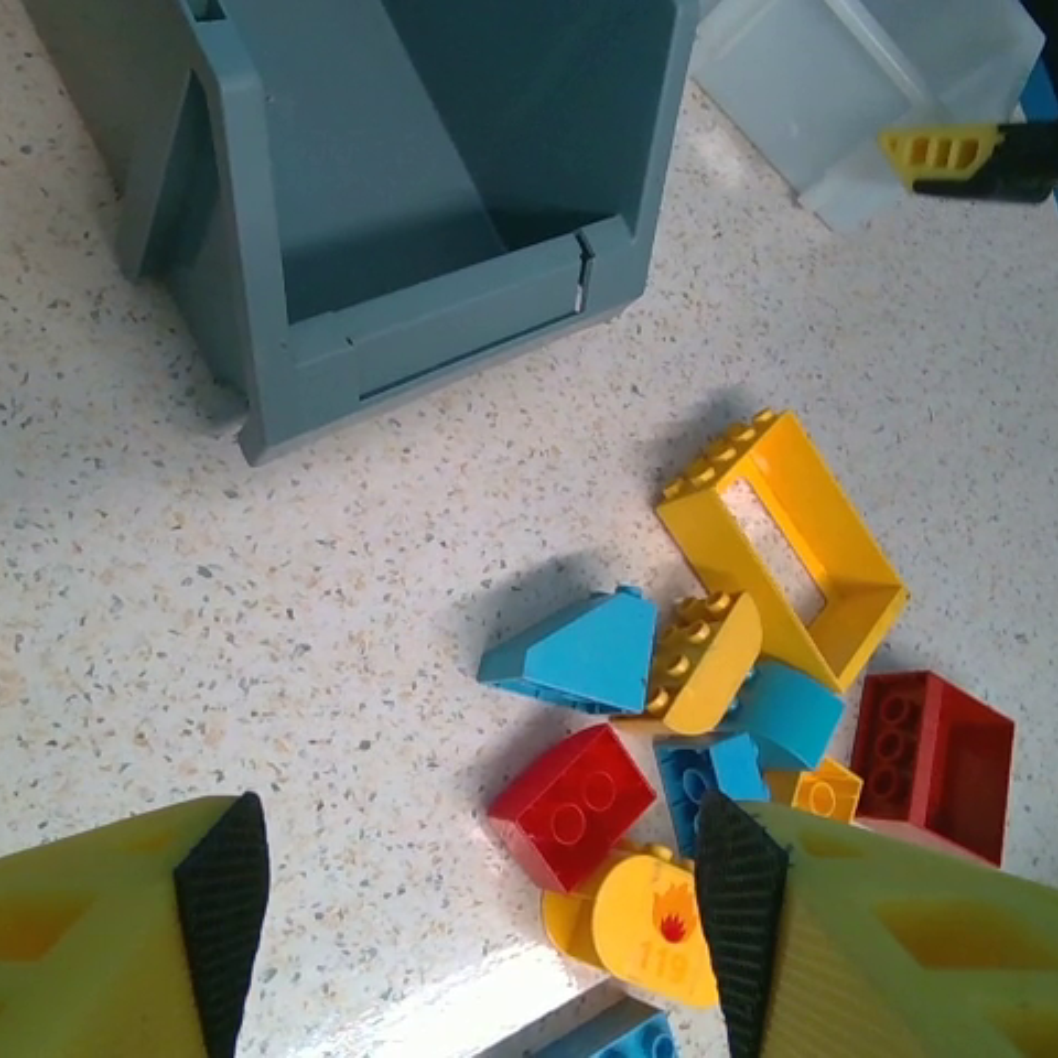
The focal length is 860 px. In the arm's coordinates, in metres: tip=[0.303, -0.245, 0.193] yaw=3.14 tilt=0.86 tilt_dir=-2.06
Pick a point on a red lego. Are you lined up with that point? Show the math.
Red lego: pixel (583, 794)
Spot straight below the gripper: (189, 789)
Error right in the picture: about 0.121 m
Error up in the picture: about -0.002 m
Picture right, in the arm's axes = (cos(yaw), sin(yaw)) = (cos(3.14), sin(3.14)) = (-1.000, 0.002)
Picture up, in the arm's axes = (-sin(yaw), cos(yaw)) = (-0.002, -1.000)
Move = error right * picture right + error up * picture up = 0.121 * (-1.000, 0.002) + (-0.002) * (-0.002, -1.000) = (-0.121, 0.002) m
New position = tip + move = (0.303, -0.245) + (-0.121, 0.002) = (0.182, -0.243) m
Length of the move = sqrt((-0.121)^2 + 0.002^2) = 0.121 m
Lined up (within 0.02 m)? 0.121 >= 0.02, so no
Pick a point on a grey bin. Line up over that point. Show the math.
Grey bin: pixel (380, 192)
Spot straight below the gripper: (189, 789)
Error right in the picture: about 0.049 m
Error up in the picture: about 0.211 m
Picture right, in the arm's axes = (cos(yaw), sin(yaw)) = (cos(3.14), sin(3.14)) = (-1.000, 0.002)
Picture up, in the arm's axes = (-sin(yaw), cos(yaw)) = (-0.002, -1.000)
Move = error right * picture right + error up * picture up = 0.049 * (-1.000, 0.002) + 0.211 * (-0.002, -1.000) = (-0.049, -0.211) m
New position = tip + move = (0.303, -0.245) + (-0.049, -0.211) = (0.254, -0.456) m
Length of the move = sqrt((-0.049)^2 + (-0.211)^2) = 0.217 m
Lined up before moving (within 0.02 m)? 0.217 >= 0.02, so no
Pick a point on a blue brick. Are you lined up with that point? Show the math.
Blue brick: pixel (587, 655)
Spot straight below the gripper: (189, 789)
Error right in the picture: about 0.117 m
Error up in the picture: about 0.042 m
Picture right, in the arm's axes = (cos(yaw), sin(yaw)) = (cos(3.14), sin(3.14)) = (-1.000, 0.002)
Picture up, in the arm's axes = (-sin(yaw), cos(yaw)) = (-0.002, -1.000)
Move = error right * picture right + error up * picture up = 0.117 * (-1.000, 0.002) + 0.042 * (-0.002, -1.000) = (-0.117, -0.042) m
New position = tip + move = (0.303, -0.245) + (-0.117, -0.042) = (0.186, -0.287) m
Length of the move = sqrt((-0.117)^2 + (-0.042)^2) = 0.124 m
Lined up (within 0.02 m)? 0.124 >= 0.02, so no
